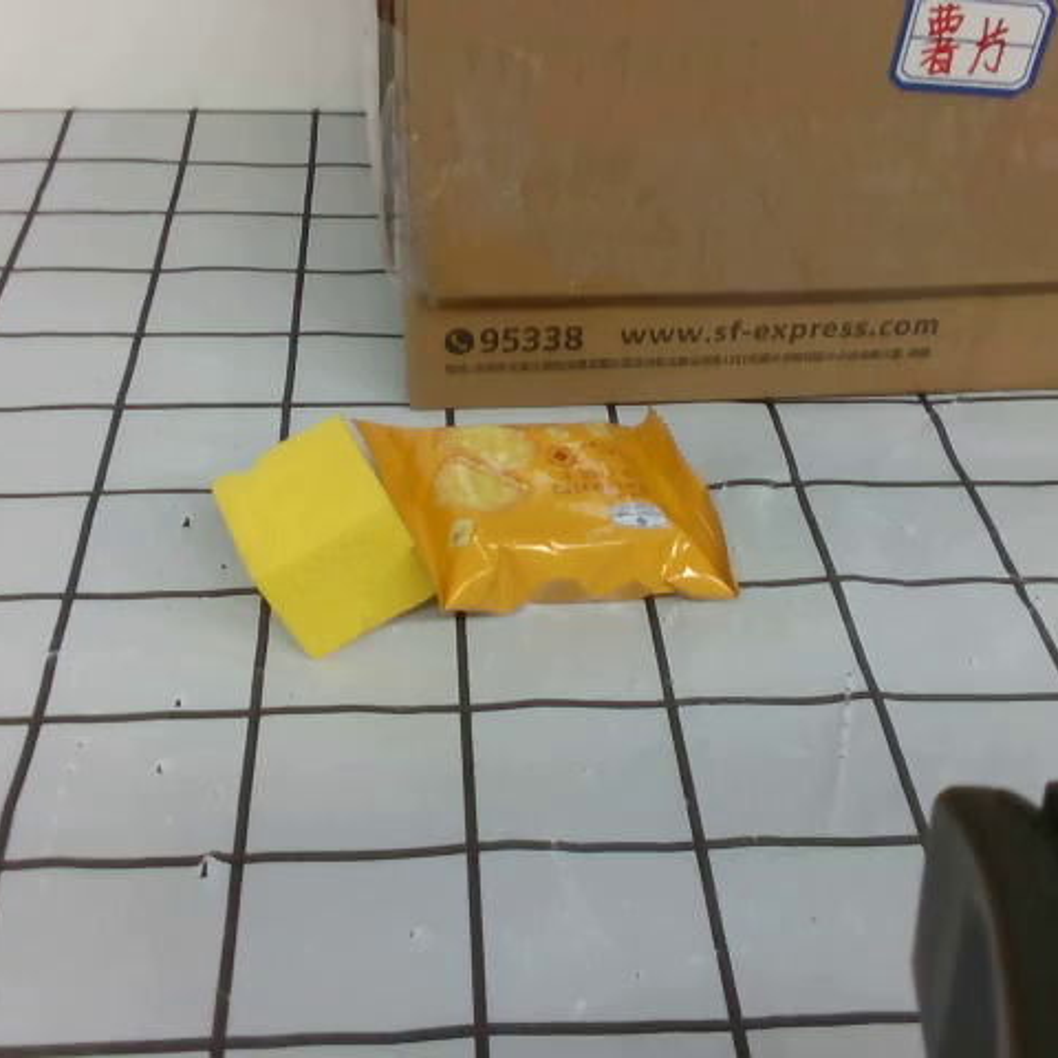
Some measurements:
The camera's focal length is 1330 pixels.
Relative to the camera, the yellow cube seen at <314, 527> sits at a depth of 30.7 centimeters.
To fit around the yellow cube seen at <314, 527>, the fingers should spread 3.6 centimeters.
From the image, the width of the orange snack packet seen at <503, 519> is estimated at 4.7 centimeters.
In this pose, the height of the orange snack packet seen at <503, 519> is 3.5 centimeters.
